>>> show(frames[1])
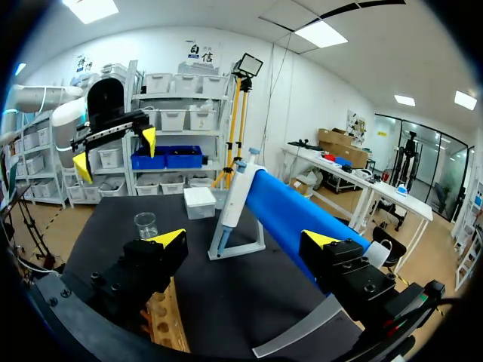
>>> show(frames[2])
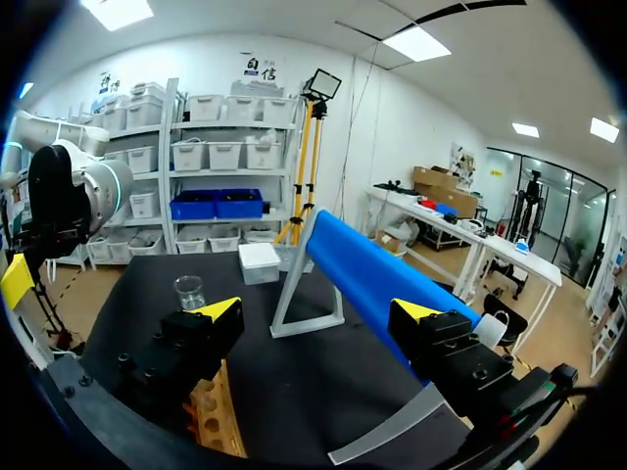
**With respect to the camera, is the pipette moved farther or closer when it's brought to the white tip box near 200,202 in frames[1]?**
farther

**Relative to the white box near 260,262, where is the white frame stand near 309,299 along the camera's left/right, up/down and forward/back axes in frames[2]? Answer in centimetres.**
right by 13.1 centimetres / down by 9.1 centimetres / back by 1.9 centimetres

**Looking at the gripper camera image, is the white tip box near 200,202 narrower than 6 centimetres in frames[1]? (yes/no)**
no

